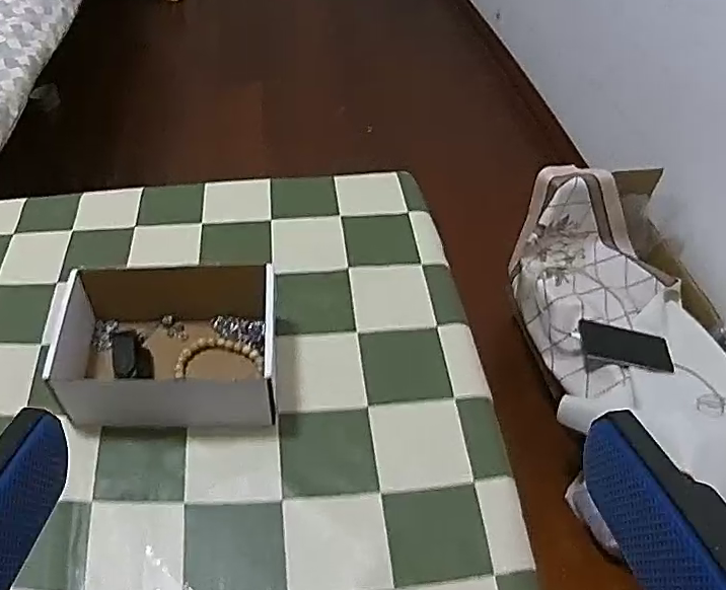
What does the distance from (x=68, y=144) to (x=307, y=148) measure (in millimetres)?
650

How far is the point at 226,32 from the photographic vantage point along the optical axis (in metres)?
1.97

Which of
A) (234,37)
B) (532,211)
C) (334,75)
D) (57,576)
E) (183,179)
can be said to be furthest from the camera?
(234,37)

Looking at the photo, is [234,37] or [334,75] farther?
[234,37]

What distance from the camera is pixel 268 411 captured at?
0.50 meters

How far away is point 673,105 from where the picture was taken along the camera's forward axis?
103.1 centimetres

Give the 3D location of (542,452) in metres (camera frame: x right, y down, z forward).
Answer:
(0.307, 0.271, 1.015)

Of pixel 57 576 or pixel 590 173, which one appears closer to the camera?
pixel 57 576

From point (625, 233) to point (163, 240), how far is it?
791 mm

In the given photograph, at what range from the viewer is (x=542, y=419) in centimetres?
105.7

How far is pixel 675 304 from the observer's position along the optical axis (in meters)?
0.96

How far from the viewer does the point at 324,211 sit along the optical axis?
2.290 ft

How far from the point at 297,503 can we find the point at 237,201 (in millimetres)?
369

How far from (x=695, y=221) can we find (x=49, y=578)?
109.5cm

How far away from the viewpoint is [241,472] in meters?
0.48

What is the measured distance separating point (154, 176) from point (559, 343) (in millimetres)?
1013

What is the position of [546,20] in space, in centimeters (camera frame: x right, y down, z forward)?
(49.9, -71.8, 150.4)

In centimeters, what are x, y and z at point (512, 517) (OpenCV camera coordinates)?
(12.0, 17.9, 47.0)

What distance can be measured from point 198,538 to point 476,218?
108.8 cm

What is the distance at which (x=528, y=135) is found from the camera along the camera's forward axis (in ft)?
5.38

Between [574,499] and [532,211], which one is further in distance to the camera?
[532,211]

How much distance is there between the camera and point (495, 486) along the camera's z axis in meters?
0.49

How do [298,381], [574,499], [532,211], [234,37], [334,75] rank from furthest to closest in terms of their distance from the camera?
[234,37]
[334,75]
[532,211]
[574,499]
[298,381]
